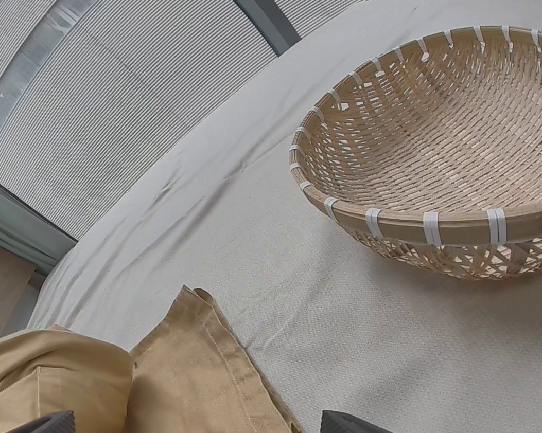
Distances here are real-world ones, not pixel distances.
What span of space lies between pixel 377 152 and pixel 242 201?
19.2 cm

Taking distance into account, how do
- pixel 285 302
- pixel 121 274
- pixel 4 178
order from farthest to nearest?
pixel 4 178, pixel 121 274, pixel 285 302

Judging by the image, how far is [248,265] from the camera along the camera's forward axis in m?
0.291

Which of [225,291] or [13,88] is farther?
[13,88]

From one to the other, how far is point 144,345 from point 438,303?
300mm

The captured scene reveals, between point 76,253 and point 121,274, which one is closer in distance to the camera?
point 121,274

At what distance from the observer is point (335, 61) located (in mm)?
596

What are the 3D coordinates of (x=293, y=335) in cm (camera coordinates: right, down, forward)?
(2.1, 9.3, 20.2)

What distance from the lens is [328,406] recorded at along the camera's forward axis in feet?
0.491

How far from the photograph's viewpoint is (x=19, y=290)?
2.780ft

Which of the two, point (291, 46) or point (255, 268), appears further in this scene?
point (291, 46)

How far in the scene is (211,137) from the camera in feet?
2.413

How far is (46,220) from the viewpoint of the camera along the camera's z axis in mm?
1043

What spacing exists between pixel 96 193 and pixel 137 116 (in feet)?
1.372

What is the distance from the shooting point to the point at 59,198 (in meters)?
1.053

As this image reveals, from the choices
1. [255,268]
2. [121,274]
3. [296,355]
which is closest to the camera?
[296,355]

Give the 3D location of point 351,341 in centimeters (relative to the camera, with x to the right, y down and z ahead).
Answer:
(6.0, 8.3, 17.5)

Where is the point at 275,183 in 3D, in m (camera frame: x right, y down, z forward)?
(0.007, -0.045, 0.377)

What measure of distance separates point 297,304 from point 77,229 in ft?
4.455

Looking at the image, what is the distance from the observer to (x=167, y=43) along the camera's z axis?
39.13 inches

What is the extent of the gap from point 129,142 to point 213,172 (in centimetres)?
79.2

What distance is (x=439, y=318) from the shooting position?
0.154 m

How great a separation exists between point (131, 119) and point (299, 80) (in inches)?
31.14
